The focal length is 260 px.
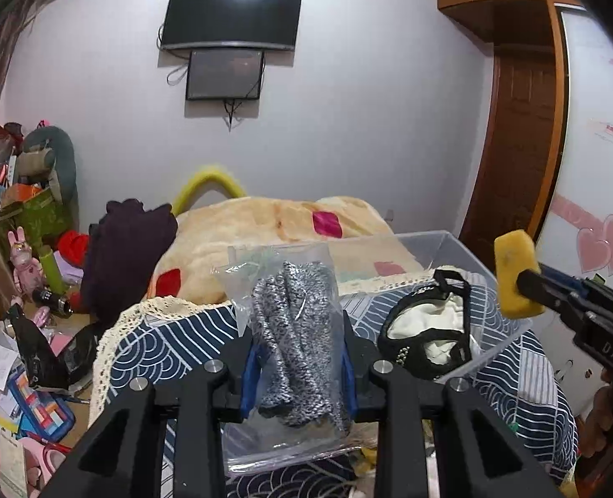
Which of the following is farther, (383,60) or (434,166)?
(434,166)

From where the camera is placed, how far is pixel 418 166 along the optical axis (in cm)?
175.3

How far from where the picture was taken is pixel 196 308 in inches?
9.82

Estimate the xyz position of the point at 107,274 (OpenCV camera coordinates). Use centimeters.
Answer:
(-48.5, 6.0, 48.3)

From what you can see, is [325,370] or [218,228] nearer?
[325,370]

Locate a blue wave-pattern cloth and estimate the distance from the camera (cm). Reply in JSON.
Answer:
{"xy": [147, 351], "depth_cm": 18.7}

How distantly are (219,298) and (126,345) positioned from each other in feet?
0.964

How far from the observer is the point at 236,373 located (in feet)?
0.249

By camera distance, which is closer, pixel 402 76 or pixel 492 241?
pixel 402 76

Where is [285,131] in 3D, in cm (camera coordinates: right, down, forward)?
(-12.1, -68.4, 137.2)

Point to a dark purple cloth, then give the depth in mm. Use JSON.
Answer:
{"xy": [126, 251], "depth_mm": 532}

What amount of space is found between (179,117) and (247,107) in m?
0.384

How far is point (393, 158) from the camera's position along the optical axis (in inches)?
65.50

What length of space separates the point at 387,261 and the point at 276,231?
449mm

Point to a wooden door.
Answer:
[520,131]

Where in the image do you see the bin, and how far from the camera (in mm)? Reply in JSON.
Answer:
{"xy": [491, 351], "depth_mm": 146}

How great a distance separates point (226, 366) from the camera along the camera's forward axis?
76 millimetres

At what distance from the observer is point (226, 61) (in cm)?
101.1

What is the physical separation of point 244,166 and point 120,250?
1.013 m

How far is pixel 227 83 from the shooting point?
107.9 centimetres

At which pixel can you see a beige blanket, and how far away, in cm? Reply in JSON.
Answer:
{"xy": [259, 218], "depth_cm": 70.2}

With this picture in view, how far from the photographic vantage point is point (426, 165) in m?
1.769
